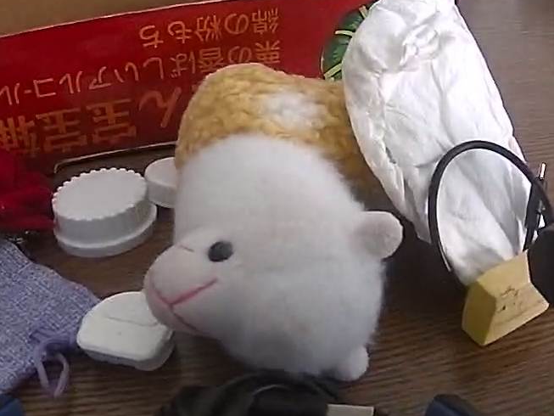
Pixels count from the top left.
If a cord tied at the lens exactly reached the white lid at (103, 212), would it be too short for the white plush sheep at (273, 263)? no
From the camera's view, does putting your hand on the left side of the white plush sheep at (273, 263) and pushing move the white plush sheep at (273, 263) toward the white lid at (103, 212)? no
If the white lid at (103, 212) were nudged toward the picture's centre line, which way would it travel, left or right? right
With two side-by-side cameras at this spot, which would have the bigger pixel offset between views: the white plush sheep at (273, 263) or the white lid at (103, 212)? the white plush sheep
In a per-half count of items, which half's total, right or left, does the crumpled white bag at (433, 127) add to? right
